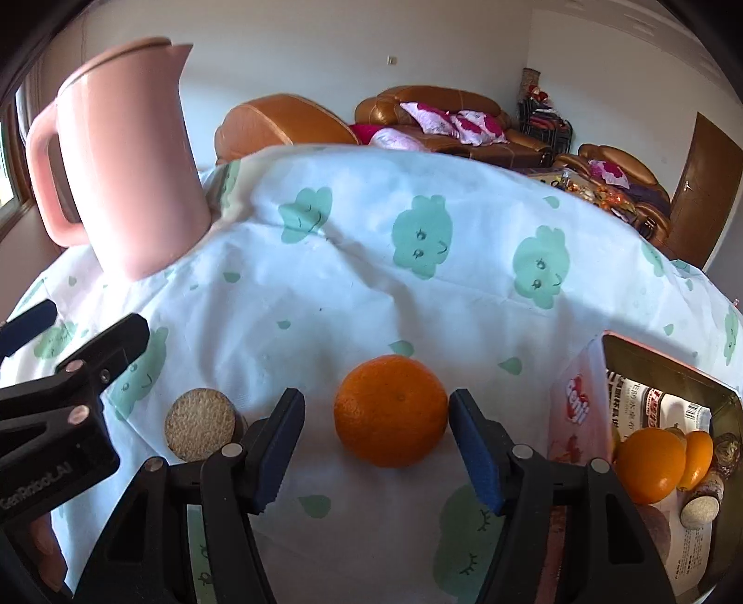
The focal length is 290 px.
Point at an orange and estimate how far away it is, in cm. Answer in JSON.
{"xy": [391, 410], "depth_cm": 9.9}
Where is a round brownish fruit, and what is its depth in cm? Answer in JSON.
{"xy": [201, 424], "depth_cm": 9.3}
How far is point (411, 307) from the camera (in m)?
0.174
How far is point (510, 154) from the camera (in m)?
2.060
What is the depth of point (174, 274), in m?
0.193
